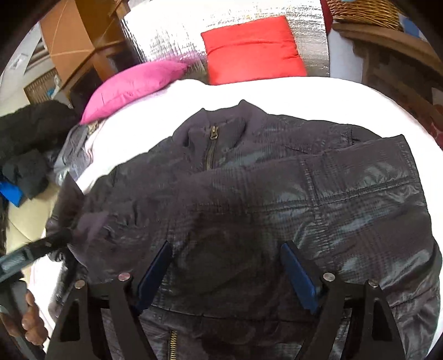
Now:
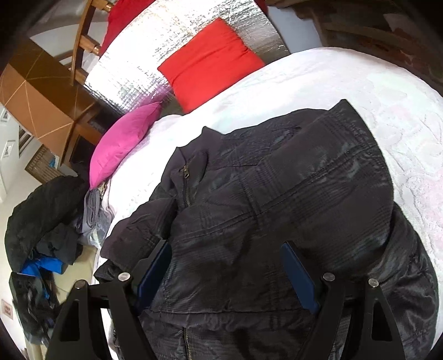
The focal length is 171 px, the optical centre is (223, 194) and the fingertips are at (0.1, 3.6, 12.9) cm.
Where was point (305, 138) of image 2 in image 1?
[374, 150]
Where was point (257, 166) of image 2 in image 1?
[318, 155]
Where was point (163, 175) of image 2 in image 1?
[179, 129]
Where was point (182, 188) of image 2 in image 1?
[204, 148]
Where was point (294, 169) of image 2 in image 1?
[360, 173]
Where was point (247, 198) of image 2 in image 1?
[306, 184]
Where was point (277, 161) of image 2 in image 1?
[343, 159]
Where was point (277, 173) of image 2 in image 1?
[342, 170]
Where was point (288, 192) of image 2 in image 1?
[351, 193]
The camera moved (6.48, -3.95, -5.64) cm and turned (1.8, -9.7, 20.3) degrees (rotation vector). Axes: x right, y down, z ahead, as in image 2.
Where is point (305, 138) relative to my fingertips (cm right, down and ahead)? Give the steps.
In image 1: (374, 150)
Lens distortion: too large to triangulate
Depth ~ 15.8 cm
Right of the camera ~ 8.6 cm
Down from the camera ~ -5.9 cm
From the fingertips = (right, down, depth) - fingertips = (8.6, -5.9, 15.8) - (0.1, 3.6, 12.9) = (8.5, -9.5, 2.9) cm
Between the fingers? no
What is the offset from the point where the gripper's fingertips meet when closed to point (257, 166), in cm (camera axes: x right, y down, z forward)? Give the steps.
In image 1: (318, 155)
Lens distortion: too large to triangulate
Depth ~ 20.0 cm
Right of the camera = (x - centre x) * depth / focal length = (257 - 223) * 20.0 / 171 = 4.0 cm
Down from the camera = (y - centre y) * depth / focal length = (166 - 194) * 20.0 / 171 = -3.3 cm
From the fingertips = (right, down, depth) - fingertips = (4.0, -3.3, 20.0) - (0.1, 3.6, 12.9) = (3.9, -6.9, 7.1) cm
Between the fingers? no
